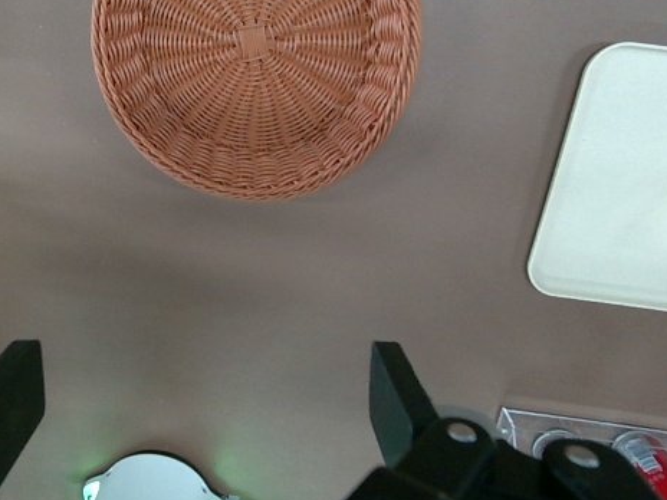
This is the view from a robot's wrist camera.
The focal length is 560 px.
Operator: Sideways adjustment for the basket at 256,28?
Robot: 1.8 centimetres to the right
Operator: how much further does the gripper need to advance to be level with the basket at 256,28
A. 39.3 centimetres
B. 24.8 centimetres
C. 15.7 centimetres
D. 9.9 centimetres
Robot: A
